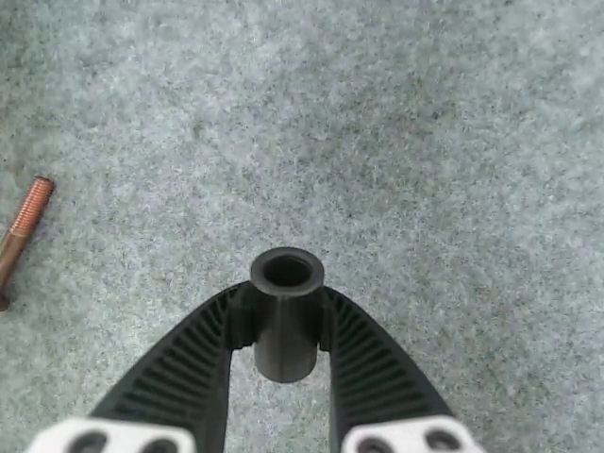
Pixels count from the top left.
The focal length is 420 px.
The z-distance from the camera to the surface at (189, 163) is 8.0 inches.
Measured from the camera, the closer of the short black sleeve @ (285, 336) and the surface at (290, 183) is the short black sleeve @ (285, 336).
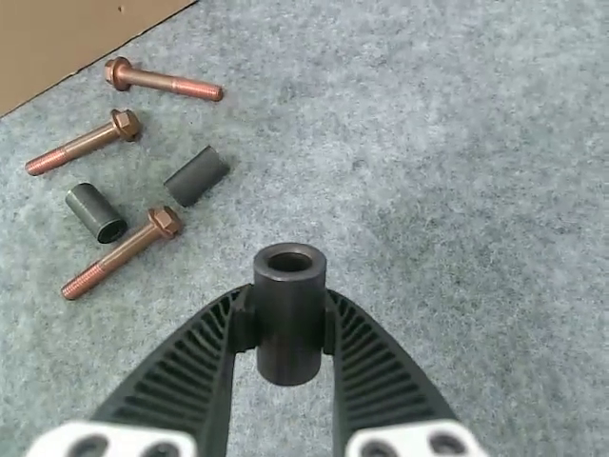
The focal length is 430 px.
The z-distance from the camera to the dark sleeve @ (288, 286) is 4.3 inches.
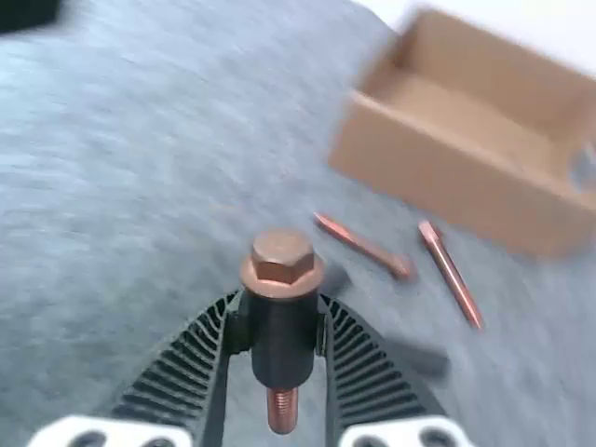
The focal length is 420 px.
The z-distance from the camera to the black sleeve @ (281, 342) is 4.5 inches.
